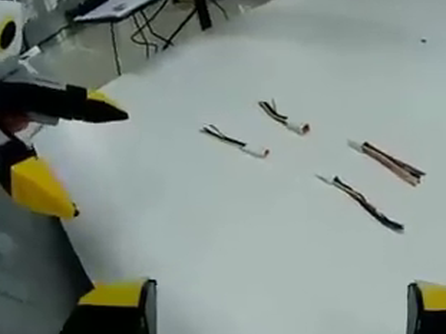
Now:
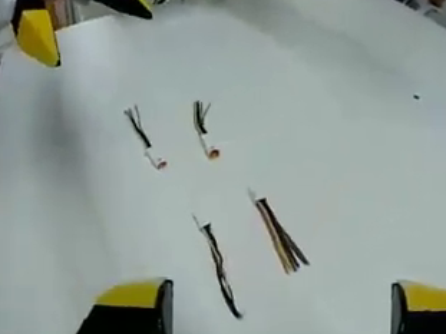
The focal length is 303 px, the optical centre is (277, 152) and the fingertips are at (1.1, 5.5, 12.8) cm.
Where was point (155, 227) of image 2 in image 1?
[292, 198]
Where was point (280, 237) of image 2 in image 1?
[395, 162]
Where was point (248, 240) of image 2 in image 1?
[373, 174]
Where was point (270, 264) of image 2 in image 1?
[398, 185]
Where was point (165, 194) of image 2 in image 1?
[283, 172]
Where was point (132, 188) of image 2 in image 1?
[251, 179]
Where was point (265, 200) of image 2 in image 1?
[367, 143]
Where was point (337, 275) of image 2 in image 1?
out of view
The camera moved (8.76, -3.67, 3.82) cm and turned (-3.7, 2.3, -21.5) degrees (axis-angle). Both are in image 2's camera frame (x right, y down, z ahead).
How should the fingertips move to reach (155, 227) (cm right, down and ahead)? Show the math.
Same point in image 1: (292, 198)
Lens distortion: too large to triangulate
Estimated depth ≈ 22.2 cm
Right of the camera ≈ -9.7 cm
Down from the camera ≈ 5.9 cm
Offset = (right, down, depth) - fingertips = (-9.7, 5.9, 22.2) - (1.1, 5.5, 12.8) = (-10.8, 0.4, 9.4) cm
Would closing now pinch that exact spot? no
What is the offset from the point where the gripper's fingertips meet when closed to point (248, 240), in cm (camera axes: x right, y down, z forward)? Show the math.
Same point in image 1: (373, 174)
Lens distortion: small
Corrected for the turn = (373, 174) rotated by (3.7, -2.3, 21.5) degrees = (349, 186)
Disparity in x = 349 - 248 = 101 px
Pixels from centre = 349 - 277 = 72 px
Depth = (focal length * move right - pixels from centre * move ahead) / disparity = (303 * 8.76 - 72 * 3.82) / 101 = (2654.28 - 275.04) / 101 = 2379.24 / 101 = 23.6 cm
Right of the camera ≈ -2.3 cm
Down from the camera ≈ 7.0 cm
Offset = (right, down, depth) - fingertips = (-2.3, 7.0, 23.6) - (1.1, 5.5, 12.8) = (-3.4, 1.5, 10.8) cm
Would closing now pinch that exact spot? no
